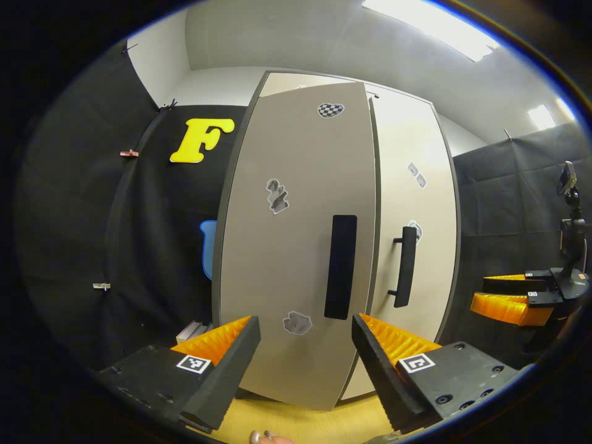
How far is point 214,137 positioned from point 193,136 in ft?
0.38

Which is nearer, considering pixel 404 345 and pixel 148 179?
pixel 404 345

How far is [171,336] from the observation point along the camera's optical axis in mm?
688

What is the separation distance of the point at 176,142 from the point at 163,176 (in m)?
0.22

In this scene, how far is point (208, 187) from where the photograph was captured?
846mm

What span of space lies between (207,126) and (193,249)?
0.73 metres

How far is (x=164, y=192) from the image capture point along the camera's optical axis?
0.79m

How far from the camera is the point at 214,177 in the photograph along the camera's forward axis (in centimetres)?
86.0

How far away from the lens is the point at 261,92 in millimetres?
433

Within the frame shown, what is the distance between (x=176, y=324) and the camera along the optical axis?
70.9 centimetres

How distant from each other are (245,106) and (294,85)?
0.66 meters

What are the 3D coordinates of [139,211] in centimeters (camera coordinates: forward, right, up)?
(74.1, -76.5, 6.3)

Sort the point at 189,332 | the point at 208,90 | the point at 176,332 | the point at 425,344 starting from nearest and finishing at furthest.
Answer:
the point at 425,344, the point at 189,332, the point at 176,332, the point at 208,90

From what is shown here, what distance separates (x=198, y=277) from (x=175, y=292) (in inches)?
6.05

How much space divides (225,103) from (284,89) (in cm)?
71.3

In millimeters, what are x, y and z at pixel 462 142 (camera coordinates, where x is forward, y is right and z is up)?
(1317, 1691, 942)

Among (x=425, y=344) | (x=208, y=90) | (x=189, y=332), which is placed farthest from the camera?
(x=208, y=90)

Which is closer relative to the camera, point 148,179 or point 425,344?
point 425,344

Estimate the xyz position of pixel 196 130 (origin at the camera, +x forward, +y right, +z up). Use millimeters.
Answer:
(854, -539, 555)

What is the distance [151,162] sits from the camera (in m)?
0.78

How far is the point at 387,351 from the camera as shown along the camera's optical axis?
80 millimetres

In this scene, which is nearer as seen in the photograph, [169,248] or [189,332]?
[189,332]

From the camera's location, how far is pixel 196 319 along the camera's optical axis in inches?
29.30
